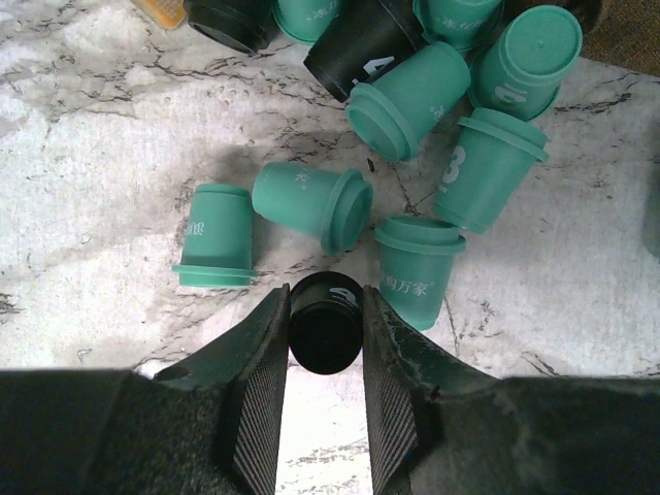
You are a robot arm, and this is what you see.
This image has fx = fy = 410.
[request] what is distance of point (354, 331) to the camera
I need it in cm. Reply in plain English.
[reply] In camera coordinates, point (354, 331) has a depth of 13.8 centimetres.
[request] what is distance of point (294, 213) to the camera
I need it in cm. Reply in plain English.
[reply] In camera coordinates, point (294, 213) has a depth of 16.2 centimetres.
[request] what is distance of point (319, 453) to the camera
I need it in cm. Reply in plain English.
[reply] In camera coordinates, point (319, 453) has a depth of 19.8 centimetres.
[request] what is distance of point (223, 376) to the camera
I need it in cm. Reply in plain English.
[reply] In camera coordinates, point (223, 376) has a depth of 7.2 centimetres.
[request] what is distance of point (417, 118) to the camera
I need it in cm. Reply in plain English.
[reply] In camera coordinates, point (417, 118) has a depth of 15.1 centimetres.
[request] what is distance of point (528, 89) to the camera
I need it in cm. Reply in plain English.
[reply] In camera coordinates, point (528, 89) has a depth of 14.0 centimetres.
[request] Compute the depth of point (212, 226) in camera coordinates. I need it in cm. Reply in plain English.
[reply] Seen from the camera, point (212, 226) lies at a depth of 16.5 centimetres.
